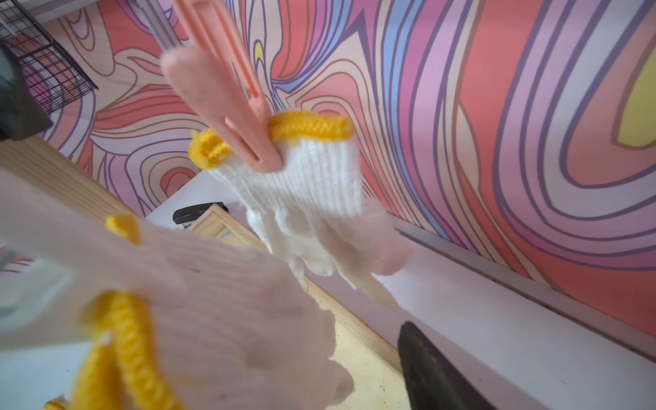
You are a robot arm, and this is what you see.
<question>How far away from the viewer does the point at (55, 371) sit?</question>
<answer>~38.2 centimeters</answer>
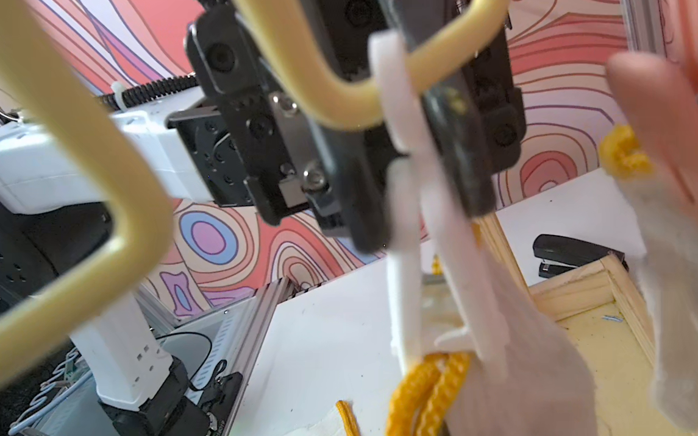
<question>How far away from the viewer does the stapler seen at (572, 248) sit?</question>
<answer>~44.2 centimeters</answer>
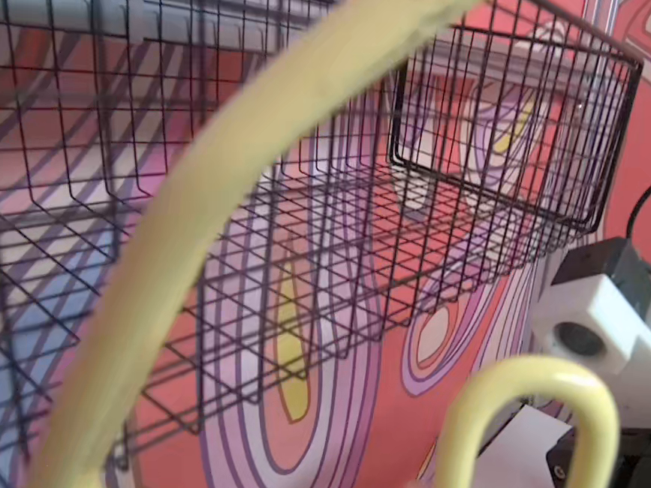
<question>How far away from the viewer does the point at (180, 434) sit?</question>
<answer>~33.6 centimeters</answer>
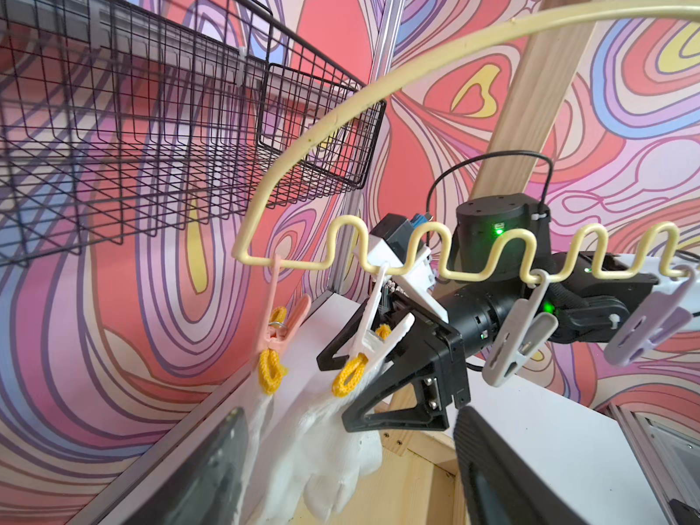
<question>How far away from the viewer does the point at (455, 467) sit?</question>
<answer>~43.7 centimeters</answer>
